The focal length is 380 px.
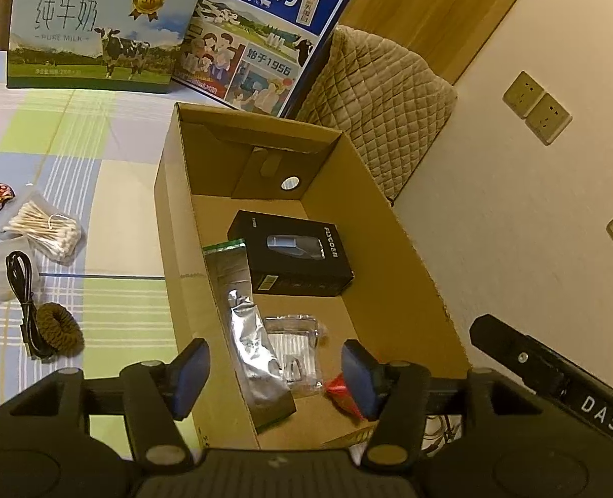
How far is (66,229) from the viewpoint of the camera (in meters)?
0.320

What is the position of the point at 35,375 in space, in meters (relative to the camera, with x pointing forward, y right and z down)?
(0.245, -0.226, 0.106)

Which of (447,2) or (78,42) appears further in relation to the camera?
(447,2)

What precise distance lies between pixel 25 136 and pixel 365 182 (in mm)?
438

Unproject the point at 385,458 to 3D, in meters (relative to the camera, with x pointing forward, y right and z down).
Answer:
(0.060, 0.015, 0.037)

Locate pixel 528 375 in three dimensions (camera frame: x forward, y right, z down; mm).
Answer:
(154, 109, 60)

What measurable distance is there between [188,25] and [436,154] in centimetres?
68.8

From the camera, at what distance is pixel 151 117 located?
50.9 cm

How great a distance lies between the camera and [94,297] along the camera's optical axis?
1.041 feet

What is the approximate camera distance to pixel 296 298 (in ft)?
1.400

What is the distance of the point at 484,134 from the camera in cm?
79.9

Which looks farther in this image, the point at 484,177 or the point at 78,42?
the point at 484,177

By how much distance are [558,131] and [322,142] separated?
557 mm

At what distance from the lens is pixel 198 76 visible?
0.581 metres

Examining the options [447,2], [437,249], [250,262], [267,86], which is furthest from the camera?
[437,249]

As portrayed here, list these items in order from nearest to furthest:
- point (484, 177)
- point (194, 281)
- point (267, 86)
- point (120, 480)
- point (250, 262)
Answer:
point (120, 480), point (194, 281), point (250, 262), point (267, 86), point (484, 177)

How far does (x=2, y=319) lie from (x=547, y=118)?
0.949 meters

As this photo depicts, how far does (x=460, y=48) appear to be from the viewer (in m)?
0.769

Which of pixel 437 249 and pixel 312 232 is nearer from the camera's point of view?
pixel 312 232

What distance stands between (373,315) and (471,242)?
537 mm

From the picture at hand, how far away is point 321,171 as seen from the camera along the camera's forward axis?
1.624 feet

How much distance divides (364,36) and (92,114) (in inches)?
20.01

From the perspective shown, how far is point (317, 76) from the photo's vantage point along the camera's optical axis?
26.11 inches
